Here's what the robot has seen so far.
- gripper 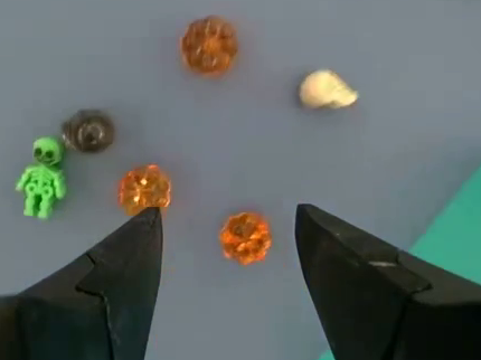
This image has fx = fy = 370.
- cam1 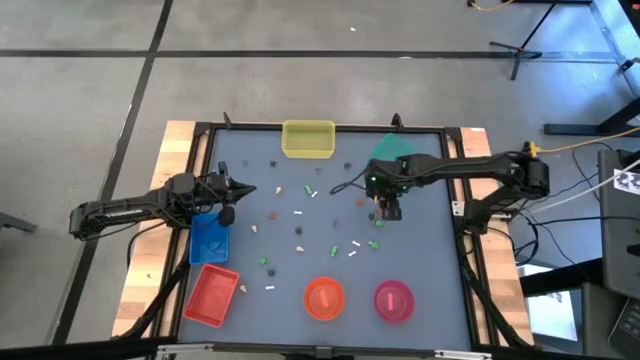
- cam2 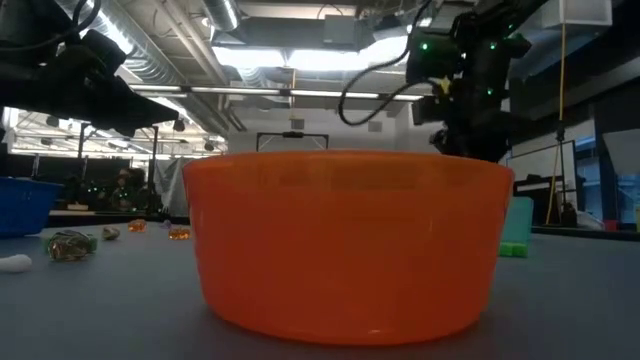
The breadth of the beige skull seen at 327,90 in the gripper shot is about 1.6 cm.
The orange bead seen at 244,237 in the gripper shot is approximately 2.4 cm in width.
